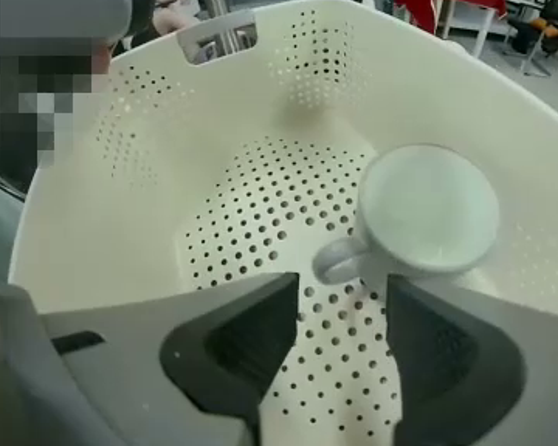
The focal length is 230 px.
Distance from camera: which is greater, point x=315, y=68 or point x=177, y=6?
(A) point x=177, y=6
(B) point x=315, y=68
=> (A) point x=177, y=6
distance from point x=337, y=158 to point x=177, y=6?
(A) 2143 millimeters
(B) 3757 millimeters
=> (A) 2143 millimeters
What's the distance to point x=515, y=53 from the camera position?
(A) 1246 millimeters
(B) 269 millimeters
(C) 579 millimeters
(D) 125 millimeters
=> (A) 1246 millimeters
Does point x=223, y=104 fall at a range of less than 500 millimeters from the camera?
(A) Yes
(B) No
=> (A) Yes
